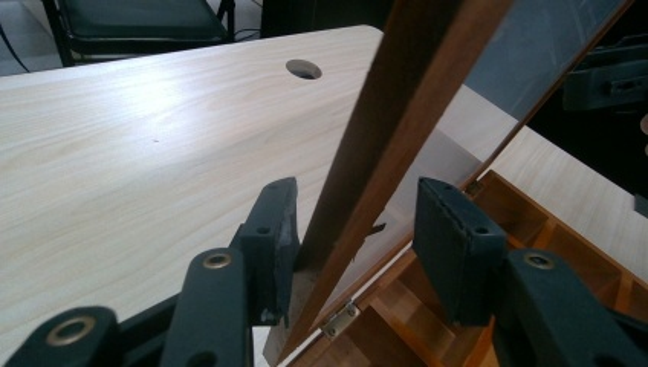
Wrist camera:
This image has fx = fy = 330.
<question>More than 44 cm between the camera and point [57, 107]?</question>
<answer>no</answer>
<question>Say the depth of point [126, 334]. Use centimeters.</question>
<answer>6.1</answer>
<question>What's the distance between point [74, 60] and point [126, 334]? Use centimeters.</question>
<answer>102.1</answer>
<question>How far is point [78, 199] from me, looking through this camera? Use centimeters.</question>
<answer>24.0</answer>
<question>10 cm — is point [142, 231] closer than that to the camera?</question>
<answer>no</answer>
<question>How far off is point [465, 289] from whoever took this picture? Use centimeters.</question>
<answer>7.2</answer>
